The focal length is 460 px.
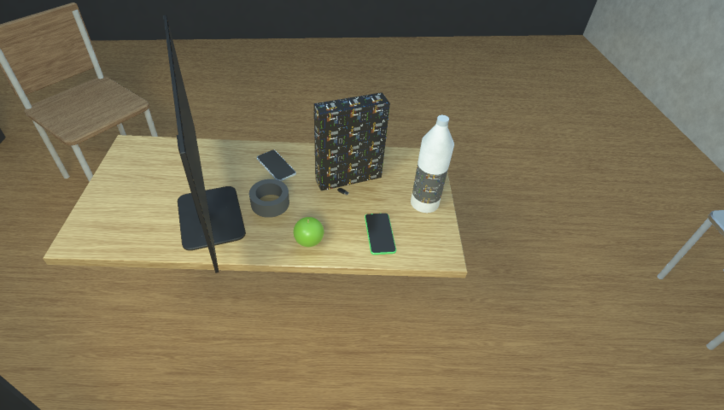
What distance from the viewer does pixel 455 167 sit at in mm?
2816

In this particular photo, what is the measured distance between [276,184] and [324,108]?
279mm

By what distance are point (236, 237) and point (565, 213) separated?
6.568 feet

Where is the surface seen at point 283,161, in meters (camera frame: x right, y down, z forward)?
(-0.258, -0.144, 1.496)

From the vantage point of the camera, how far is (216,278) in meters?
2.16

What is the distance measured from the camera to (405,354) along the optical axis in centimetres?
194.5

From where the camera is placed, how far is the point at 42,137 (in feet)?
7.73

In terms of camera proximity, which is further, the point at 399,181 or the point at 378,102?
the point at 399,181

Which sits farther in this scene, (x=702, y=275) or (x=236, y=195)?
(x=702, y=275)

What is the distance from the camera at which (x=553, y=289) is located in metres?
2.22

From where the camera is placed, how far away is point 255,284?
7.047 feet

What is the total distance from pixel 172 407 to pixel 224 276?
610 millimetres

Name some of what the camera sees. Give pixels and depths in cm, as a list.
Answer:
- monitor (217, 197): 136.1 cm
- box (350, 139): 131.7 cm
- phone (276, 165): 148.0 cm

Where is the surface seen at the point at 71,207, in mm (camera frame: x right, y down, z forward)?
(-1535, 11, 2418)

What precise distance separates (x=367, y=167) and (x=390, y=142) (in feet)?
5.16

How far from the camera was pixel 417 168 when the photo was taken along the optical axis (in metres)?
1.30

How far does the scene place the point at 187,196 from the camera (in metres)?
1.36

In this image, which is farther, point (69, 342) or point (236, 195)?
point (69, 342)
